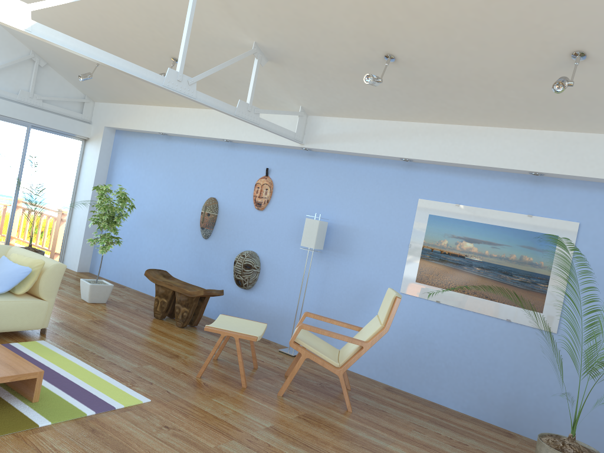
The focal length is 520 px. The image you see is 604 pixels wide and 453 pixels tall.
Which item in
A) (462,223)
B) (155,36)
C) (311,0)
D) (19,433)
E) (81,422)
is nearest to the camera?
(19,433)

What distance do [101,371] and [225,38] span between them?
124 inches

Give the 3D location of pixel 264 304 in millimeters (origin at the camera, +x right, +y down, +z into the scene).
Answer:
(-433, 897, 6048)

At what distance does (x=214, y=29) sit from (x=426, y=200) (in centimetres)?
259

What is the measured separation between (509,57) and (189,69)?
3.48 m

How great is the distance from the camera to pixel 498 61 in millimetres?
3840

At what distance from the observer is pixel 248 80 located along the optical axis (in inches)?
218

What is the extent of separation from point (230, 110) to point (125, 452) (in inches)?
117

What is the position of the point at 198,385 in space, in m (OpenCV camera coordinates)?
(-0.81, 1.25, 4.11)

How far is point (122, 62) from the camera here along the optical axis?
3.76 meters

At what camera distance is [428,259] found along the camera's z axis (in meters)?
5.00

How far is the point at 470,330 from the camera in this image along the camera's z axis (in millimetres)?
4734

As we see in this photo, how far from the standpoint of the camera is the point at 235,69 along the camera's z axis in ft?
17.8

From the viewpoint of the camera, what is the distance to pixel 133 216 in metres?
7.48

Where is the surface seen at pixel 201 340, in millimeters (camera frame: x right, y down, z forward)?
(-1042, 1177, 5422)

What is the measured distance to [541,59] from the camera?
3662mm

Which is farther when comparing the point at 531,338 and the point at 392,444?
the point at 531,338

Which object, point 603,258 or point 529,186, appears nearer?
point 603,258

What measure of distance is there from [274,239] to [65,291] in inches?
106

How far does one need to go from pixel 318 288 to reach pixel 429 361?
1.40 metres

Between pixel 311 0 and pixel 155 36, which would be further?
pixel 155 36

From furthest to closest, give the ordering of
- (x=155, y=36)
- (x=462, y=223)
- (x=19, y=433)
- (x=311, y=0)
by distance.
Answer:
(x=155, y=36)
(x=462, y=223)
(x=311, y=0)
(x=19, y=433)

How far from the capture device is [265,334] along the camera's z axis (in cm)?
600
